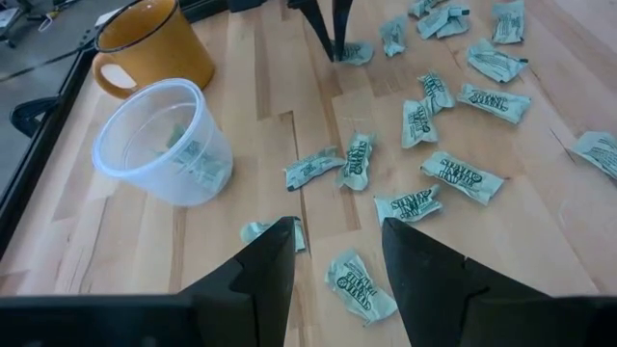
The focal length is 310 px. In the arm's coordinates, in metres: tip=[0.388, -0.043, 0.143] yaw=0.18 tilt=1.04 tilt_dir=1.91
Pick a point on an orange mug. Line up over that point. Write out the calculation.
Orange mug: pixel (147, 41)
Going straight down, the gripper lands at: (378, 321)
Error right in the image ≈ -0.202 m
Error up in the image ≈ 0.271 m
Image right, in the arm's axes = (cos(yaw), sin(yaw)) = (cos(0.18), sin(0.18)) = (0.984, 0.179)
Image up, in the arm's axes = (-sin(yaw), cos(yaw)) = (-0.179, 0.984)
Move = error right × image right + error up × image up = -0.202 × (0.984, 0.179) + 0.271 × (-0.179, 0.984) = (-0.247, 0.231) m
Goal = tip + move = (0.388, -0.043) + (-0.247, 0.231) = (0.141, 0.188) m
Length of the move = √((-0.247)² + 0.231²) = 0.338 m
Lined up to begin with (within 0.02 m)? 0.338 ≥ 0.02, so no
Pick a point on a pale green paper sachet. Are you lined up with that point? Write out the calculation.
Pale green paper sachet: pixel (506, 105)
Going straight down, the gripper lands at: (378, 321)
Error right in the image ≈ 0.130 m
Error up in the image ≈ 0.158 m
Image right, in the arm's axes = (cos(yaw), sin(yaw)) = (cos(0.18), sin(0.18)) = (0.984, 0.179)
Image up, in the arm's axes = (-sin(yaw), cos(yaw)) = (-0.179, 0.984)
Move = error right × image right + error up × image up = 0.130 × (0.984, 0.179) + 0.158 × (-0.179, 0.984) = (0.100, 0.179) m
Goal = tip + move = (0.388, -0.043) + (0.100, 0.179) = (0.488, 0.136) m
Length of the move = √(0.100² + 0.179²) = 0.205 m
Lined up (within 0.02 m)? 0.205 ≥ 0.02, so no
